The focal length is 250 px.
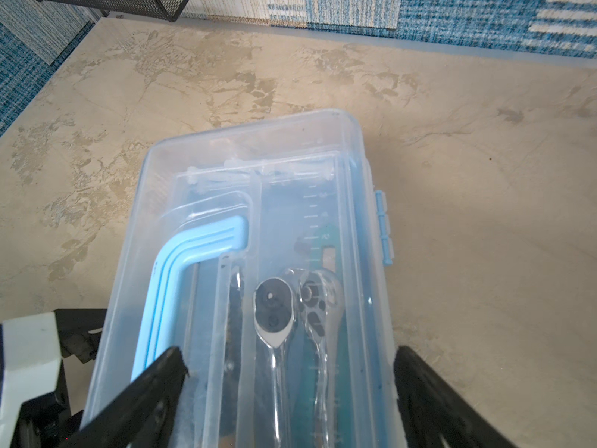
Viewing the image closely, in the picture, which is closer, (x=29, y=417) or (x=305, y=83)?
(x=29, y=417)

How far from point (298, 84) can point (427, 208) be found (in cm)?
21.5

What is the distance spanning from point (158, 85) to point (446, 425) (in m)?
0.484

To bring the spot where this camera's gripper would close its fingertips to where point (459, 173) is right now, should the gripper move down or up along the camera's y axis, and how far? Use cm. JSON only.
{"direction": "up", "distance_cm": 9.5}

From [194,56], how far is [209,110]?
12.3cm

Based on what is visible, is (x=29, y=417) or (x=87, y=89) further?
(x=87, y=89)

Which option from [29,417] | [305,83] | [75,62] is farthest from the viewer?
[75,62]

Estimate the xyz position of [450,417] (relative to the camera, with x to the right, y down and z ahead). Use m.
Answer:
(0.038, 0.046, 0.066)

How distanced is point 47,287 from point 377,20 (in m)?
0.531

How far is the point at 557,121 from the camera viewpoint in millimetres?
247

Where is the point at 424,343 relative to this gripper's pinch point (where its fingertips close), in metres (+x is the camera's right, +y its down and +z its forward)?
(0.105, 0.040, 0.111)

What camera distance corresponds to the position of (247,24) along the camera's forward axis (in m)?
0.408

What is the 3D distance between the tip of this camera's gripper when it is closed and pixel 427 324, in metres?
0.161

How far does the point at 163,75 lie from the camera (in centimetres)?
39.2

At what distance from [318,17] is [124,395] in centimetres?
45.1

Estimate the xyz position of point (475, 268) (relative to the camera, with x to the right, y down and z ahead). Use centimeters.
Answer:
(14.7, 3.5, 21.7)

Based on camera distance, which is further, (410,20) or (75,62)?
(75,62)

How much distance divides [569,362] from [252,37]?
484 millimetres

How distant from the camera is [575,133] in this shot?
240 millimetres

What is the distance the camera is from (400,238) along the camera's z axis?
237mm

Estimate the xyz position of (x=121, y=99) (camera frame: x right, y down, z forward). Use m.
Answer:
(-0.287, -0.189, 0.394)

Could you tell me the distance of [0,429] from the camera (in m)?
0.121

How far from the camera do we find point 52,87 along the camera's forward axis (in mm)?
450

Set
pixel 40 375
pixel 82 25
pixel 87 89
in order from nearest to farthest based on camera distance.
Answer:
pixel 40 375
pixel 87 89
pixel 82 25

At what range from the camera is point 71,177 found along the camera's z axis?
0.356 metres

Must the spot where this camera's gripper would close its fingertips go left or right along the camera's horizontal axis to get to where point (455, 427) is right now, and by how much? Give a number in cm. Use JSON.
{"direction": "right", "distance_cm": 4.3}

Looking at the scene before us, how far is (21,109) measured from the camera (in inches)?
19.34
